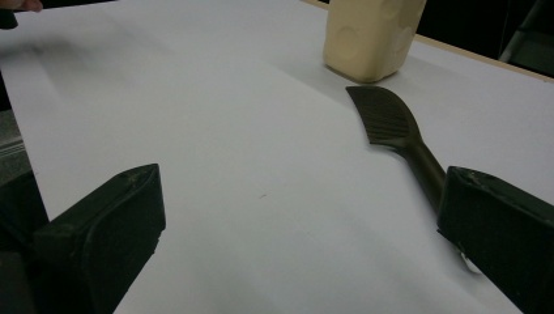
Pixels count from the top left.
How far are the point at (110, 237) and the cup at (371, 34) from each other in mm?
About 294 millimeters, straight-line.

What's the z-distance of the point at (438, 195) from the camera in mm?
I'd say 189 millimeters.

Need depth of the cup at (371, 34) from the camera. Report lengths in mm.
Somewhere near 284 millimeters.

Determine the distance from the point at (477, 208) to the point at (420, 289). Report lengths in mm.
Just about 104 millimeters.

Could you tell me how far apart the point at (497, 132) and the point at (438, 195) really are in mm?
Somewhere around 138 millimeters.

i need the depth for the point at (497, 132)
Report lengths in mm.
268 millimeters.

Please compare the point at (420, 289) and the point at (209, 109) and say which is nearer to the camera.
the point at (420, 289)

